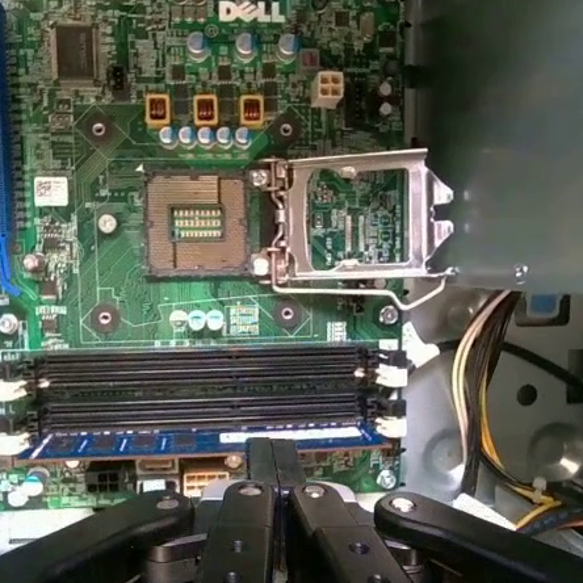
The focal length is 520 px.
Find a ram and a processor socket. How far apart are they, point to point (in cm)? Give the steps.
Ram: at (139, 441), depth ≈ 20.1 cm
Processor socket: at (197, 222), depth ≈ 21.1 cm
Offset across the image ≈ 9.0 cm
Depth offset = 21.1 − 20.1 = 1.0 cm
Total distance = √(offset across the image² + depth offset²) = √(9.0² + 1.0²) = 9.1 cm
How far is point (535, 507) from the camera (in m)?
0.209
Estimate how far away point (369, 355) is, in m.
0.210
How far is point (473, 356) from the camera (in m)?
0.225
